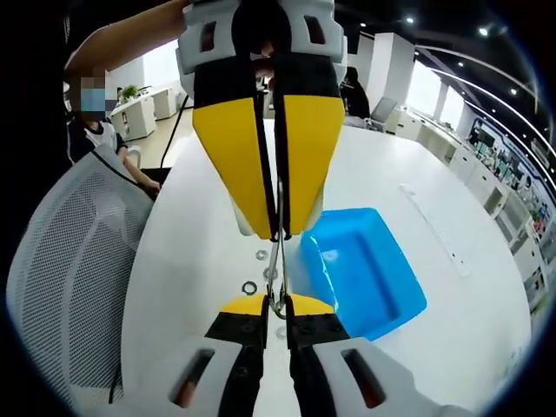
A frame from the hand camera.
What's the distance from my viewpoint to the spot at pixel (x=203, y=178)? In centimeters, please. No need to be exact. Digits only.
36
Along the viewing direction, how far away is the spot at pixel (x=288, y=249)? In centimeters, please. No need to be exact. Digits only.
25
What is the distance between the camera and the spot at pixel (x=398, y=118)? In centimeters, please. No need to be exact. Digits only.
236
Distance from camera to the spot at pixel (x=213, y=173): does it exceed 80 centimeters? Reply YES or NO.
NO.
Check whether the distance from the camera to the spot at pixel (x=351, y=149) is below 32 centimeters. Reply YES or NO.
NO.
